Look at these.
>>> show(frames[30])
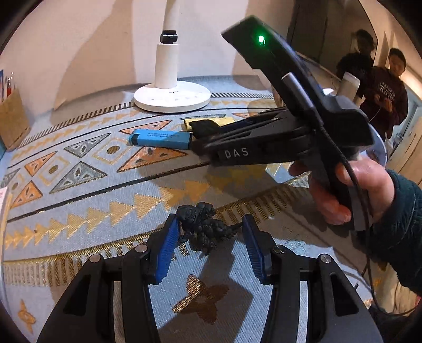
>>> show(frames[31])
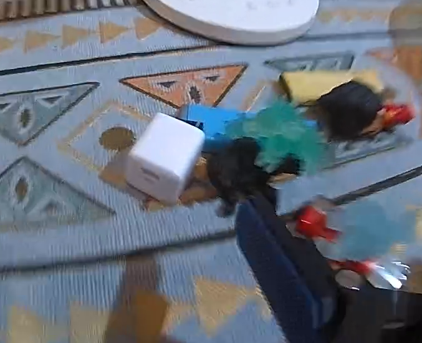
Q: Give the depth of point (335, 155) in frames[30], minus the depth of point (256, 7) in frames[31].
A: -18.6 centimetres
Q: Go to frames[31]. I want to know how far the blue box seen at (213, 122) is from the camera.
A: Approx. 19.9 centimetres
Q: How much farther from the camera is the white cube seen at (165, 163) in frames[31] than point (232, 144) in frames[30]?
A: 5.1 centimetres
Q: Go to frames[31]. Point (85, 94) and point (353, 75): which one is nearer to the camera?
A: Point (85, 94)
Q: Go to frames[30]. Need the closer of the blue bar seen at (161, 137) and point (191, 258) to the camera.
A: Point (191, 258)
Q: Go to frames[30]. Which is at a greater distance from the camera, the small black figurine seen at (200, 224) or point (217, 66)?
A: Point (217, 66)
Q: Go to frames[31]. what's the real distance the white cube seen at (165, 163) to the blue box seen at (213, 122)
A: Approx. 4.7 centimetres
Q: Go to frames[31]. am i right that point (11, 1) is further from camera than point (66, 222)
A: Yes
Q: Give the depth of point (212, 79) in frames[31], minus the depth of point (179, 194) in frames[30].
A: 8.0 centimetres
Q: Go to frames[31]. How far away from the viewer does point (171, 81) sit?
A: Approx. 22.7 centimetres
